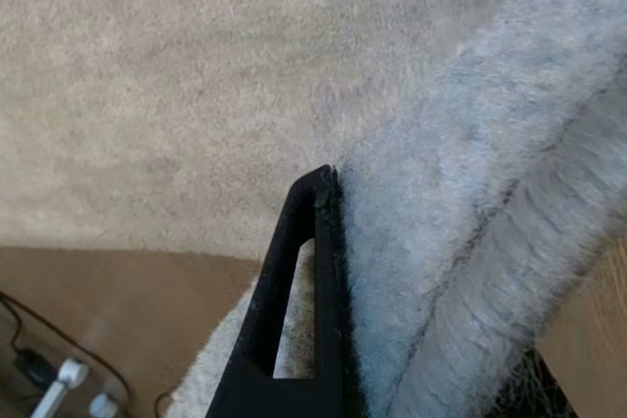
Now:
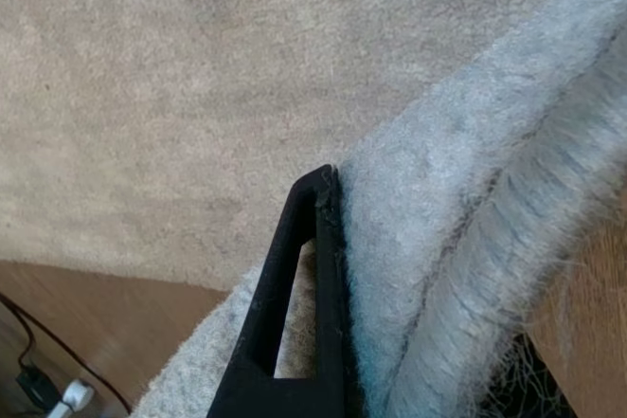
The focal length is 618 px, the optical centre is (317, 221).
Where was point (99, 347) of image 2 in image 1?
[86, 325]
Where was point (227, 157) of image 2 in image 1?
[154, 115]
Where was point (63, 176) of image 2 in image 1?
[6, 154]
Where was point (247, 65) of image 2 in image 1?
[150, 15]
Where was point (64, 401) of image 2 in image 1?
[59, 379]
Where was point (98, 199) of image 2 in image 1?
[44, 173]
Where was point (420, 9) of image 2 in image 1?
out of view
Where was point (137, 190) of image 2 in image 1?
[78, 160]
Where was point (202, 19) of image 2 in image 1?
out of view
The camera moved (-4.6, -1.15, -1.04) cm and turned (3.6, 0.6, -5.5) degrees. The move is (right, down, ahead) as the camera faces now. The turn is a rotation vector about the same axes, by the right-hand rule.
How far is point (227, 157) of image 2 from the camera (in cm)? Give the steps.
In image 1: (154, 115)
Lens distortion: small
With the camera's turn undone = (154, 115) rotated by (-3.6, -0.6, 5.5) degrees = (158, 139)
Parallax in x = 158 − 227 = -69 px
Pixels from centre = 158 − 317 = -159 px
Depth = (focal length × move right − pixels from centre × move ahead) ÷ parallax = (618 × (-4.6) − (-159) × (-1.04)) ÷ (-69) = (-2842.8 − 165.36) ÷ (-69) = -3008.16 ÷ (-69) = 43.6 cm
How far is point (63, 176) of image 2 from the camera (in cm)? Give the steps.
In image 1: (6, 154)
Lens distortion: small
With the camera's turn undone = (6, 154) rotated by (-3.6, -0.6, 5.5) degrees = (6, 163)
Parallax in x = 6 − 63 = -57 px
Pixels from centre = 6 − 317 = -311 px
Depth = (focal length × move right − pixels from centre × move ahead) ÷ parallax = (618 × (-4.6) − (-311) × (-1.04)) ÷ (-57) = (-2842.8 − 323.44) ÷ (-57) = -3166.24 ÷ (-57) = 55.5 cm
